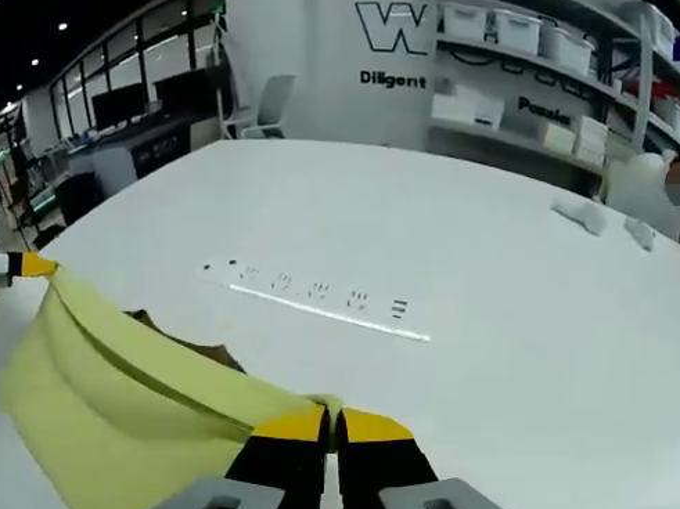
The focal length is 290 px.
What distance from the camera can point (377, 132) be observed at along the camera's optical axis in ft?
7.507

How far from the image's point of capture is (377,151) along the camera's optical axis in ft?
2.402

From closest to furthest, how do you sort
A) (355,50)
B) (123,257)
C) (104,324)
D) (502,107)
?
(104,324) → (123,257) → (502,107) → (355,50)

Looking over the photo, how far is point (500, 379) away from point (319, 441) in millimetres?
202

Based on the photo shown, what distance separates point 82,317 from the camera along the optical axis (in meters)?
0.176

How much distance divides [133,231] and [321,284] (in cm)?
35.7

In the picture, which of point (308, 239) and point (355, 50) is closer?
point (308, 239)

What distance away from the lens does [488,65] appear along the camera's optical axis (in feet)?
5.568

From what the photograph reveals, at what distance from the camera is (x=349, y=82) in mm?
2111

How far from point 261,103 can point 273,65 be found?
0.335 metres

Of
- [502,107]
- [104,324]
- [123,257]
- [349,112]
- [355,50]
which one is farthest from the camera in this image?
[349,112]

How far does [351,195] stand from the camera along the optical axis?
49.3 centimetres

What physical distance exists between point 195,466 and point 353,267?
10.07 inches

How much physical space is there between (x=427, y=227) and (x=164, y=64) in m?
4.196

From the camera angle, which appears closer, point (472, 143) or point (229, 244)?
point (229, 244)

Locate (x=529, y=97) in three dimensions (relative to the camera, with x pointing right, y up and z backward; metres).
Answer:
(1.513, 1.264, -1.709)

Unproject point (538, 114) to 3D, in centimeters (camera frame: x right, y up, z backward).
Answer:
(159.7, 114.9, -175.0)

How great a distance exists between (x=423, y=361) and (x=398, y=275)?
0.114 metres

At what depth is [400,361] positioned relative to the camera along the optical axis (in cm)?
22.9

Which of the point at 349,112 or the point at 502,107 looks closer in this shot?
the point at 502,107

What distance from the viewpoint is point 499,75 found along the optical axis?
1.707 metres

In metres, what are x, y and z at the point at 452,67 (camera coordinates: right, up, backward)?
(0.878, 1.448, -1.792)

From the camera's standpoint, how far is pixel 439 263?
1.115 ft
